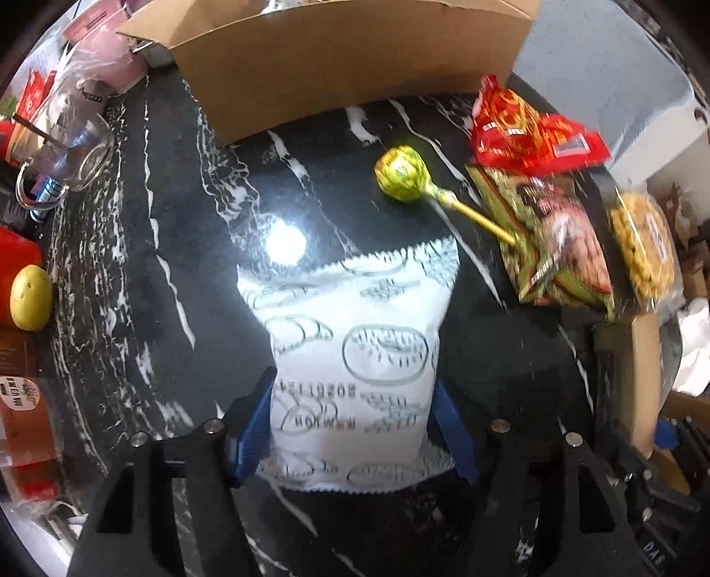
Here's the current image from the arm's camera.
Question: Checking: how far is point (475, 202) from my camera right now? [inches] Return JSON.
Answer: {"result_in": 5.0}

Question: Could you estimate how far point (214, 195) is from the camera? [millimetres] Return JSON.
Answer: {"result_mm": 130}

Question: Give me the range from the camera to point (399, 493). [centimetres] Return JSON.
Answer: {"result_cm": 10.1}

